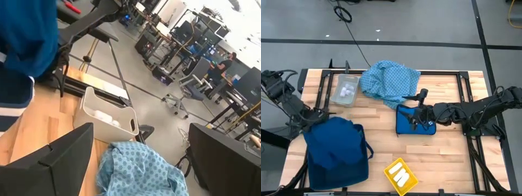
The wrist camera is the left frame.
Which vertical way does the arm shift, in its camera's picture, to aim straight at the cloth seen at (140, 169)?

Down.

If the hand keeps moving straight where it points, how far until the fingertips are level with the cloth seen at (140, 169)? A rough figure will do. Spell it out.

Twenty-six centimetres.

